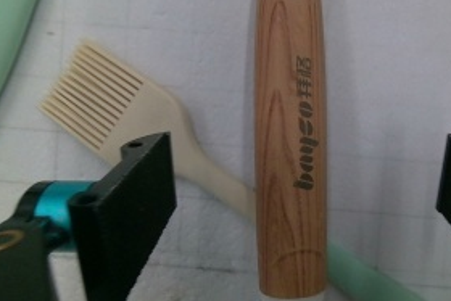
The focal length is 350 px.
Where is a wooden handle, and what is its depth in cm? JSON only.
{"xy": [290, 45], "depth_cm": 10.3}
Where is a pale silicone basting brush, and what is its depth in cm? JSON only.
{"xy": [111, 107], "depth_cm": 12.2}
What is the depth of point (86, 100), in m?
0.12
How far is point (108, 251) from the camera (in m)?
0.06
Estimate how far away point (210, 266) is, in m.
0.13
